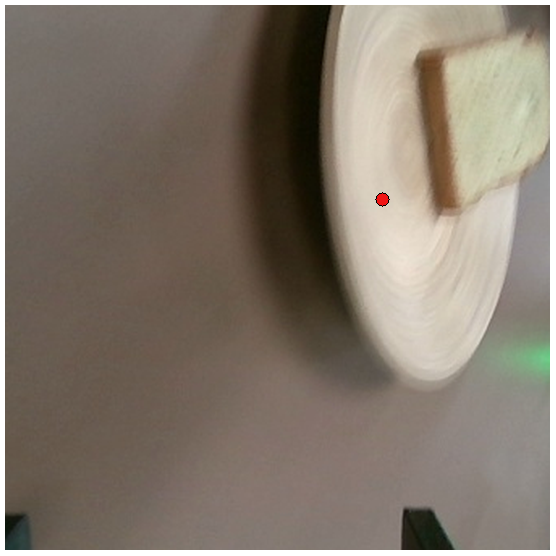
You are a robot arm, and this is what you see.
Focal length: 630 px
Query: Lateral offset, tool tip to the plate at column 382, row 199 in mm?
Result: Right by 82 millimetres
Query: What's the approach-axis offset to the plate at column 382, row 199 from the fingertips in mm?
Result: 210 millimetres
